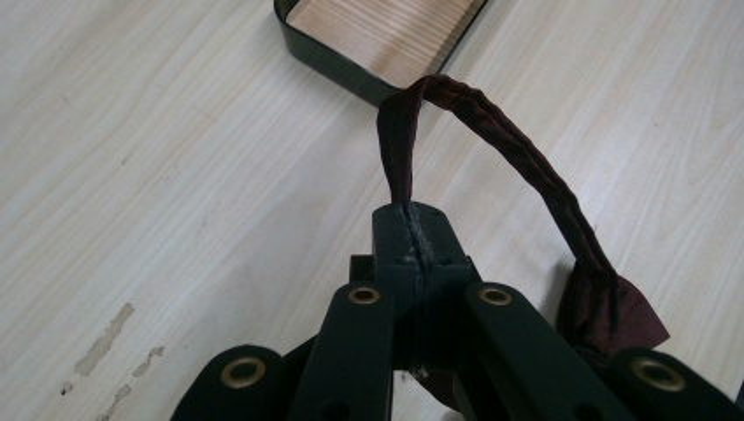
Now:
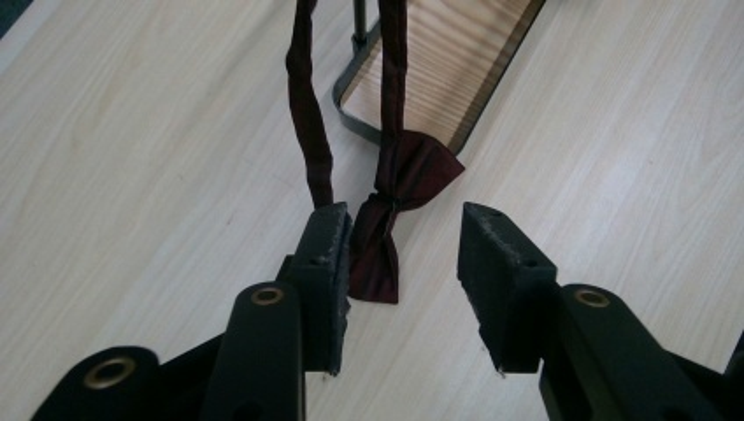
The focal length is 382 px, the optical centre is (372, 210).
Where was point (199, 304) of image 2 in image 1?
[68, 267]
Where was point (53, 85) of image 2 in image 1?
out of view
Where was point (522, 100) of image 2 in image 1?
[509, 42]
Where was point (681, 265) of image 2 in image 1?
[692, 246]
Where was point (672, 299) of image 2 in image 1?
[682, 286]
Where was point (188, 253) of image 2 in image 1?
[62, 198]
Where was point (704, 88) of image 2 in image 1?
[714, 47]
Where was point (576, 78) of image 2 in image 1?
[572, 23]
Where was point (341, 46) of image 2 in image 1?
out of view
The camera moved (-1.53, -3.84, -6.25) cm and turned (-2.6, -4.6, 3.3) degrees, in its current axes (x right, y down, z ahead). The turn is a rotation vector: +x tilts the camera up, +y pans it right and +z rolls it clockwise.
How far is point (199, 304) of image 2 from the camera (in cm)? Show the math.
In image 1: (68, 267)
Lens distortion: small
Corrected for the turn = (68, 267) rotated by (2.6, 4.6, -3.3) degrees = (120, 262)
Parallax in x = 120 - 199 = -79 px
Pixels from centre = 120 - 372 = -252 px
Depth = (focal length * move right - pixels from centre * move ahead) / parallax = (382 * (-1.53) - (-252) * (-6.25)) / (-79) = (-584.46 - 1575) / (-79) = -2159.46 / (-79) = 27.3 cm
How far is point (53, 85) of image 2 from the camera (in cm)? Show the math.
In image 1: out of view, so can't triangulate
Estimated depth ~ 30.7 cm
